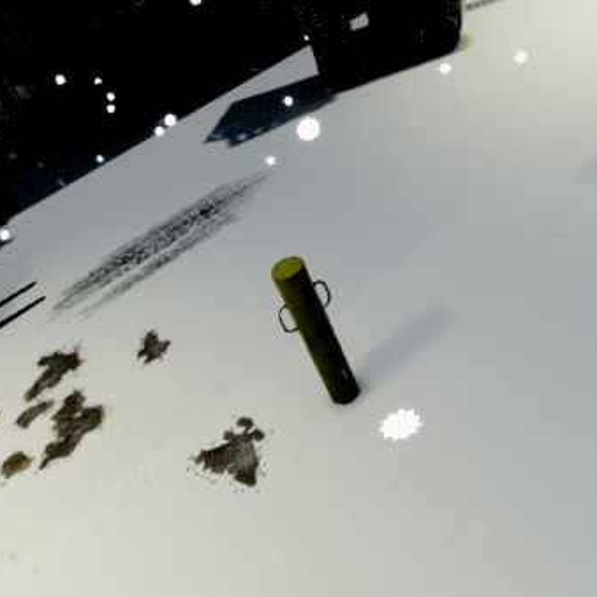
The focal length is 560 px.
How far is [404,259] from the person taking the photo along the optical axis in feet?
16.4

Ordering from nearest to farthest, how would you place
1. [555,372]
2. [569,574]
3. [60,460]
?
[569,574]
[555,372]
[60,460]

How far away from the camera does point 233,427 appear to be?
4198 mm

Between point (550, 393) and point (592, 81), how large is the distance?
15.8ft

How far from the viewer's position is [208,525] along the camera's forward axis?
364cm

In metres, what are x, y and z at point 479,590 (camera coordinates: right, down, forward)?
(0.86, 1.37, 2.83)

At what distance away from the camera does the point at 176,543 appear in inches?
142

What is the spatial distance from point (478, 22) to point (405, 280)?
7304mm

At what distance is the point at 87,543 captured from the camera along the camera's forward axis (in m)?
3.88

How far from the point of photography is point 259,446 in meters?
3.98

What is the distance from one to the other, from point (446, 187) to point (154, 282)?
11.5 feet

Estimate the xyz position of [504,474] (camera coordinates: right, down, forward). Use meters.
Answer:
(1.12, 0.95, 3.20)

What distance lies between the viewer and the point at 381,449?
3.61 metres

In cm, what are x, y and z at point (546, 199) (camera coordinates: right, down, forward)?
(216, -88, 491)

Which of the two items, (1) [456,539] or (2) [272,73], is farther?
(2) [272,73]

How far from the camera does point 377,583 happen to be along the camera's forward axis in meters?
3.02

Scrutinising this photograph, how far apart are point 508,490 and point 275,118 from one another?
7.88 meters

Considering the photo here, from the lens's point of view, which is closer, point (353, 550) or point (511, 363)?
point (353, 550)

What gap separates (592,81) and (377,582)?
618 centimetres

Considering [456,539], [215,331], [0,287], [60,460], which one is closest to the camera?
[456,539]

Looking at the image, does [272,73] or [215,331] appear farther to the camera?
[272,73]

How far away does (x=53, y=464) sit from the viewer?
15.8 feet

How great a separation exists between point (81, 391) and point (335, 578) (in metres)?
3.35
